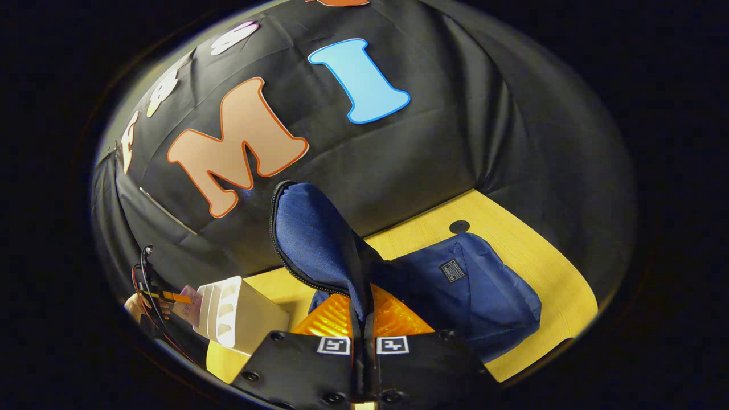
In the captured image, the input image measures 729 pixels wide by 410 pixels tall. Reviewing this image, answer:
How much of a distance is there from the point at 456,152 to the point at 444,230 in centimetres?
23.9

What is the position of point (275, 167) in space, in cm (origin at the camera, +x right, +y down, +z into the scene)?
(-20.9, -11.2, 37.9)

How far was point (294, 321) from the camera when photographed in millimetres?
354

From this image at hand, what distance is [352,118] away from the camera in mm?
357

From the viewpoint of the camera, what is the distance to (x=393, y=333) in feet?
0.238

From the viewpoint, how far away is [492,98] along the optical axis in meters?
0.318

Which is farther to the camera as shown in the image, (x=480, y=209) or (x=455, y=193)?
(x=455, y=193)

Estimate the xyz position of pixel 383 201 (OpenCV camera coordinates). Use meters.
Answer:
(0.047, -0.026, 0.481)

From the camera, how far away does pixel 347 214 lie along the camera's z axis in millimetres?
487

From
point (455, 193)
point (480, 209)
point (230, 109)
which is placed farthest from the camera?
point (455, 193)

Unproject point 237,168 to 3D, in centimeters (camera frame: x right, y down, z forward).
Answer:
(-30.9, -11.4, 34.8)

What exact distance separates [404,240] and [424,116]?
1.193 ft

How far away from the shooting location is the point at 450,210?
0.476 m

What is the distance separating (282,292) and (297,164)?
0.437 m

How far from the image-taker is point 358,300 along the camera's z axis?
95mm

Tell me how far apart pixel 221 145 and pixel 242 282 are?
1.199ft

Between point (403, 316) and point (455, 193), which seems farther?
point (455, 193)

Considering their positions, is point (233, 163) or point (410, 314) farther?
point (233, 163)

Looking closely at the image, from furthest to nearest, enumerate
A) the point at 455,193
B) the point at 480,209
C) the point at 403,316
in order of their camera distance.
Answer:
the point at 455,193
the point at 480,209
the point at 403,316

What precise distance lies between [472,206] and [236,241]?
28.77 inches

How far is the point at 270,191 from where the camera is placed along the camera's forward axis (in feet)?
1.340

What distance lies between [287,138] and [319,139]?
7.4 cm

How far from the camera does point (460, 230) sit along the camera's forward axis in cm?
38.9
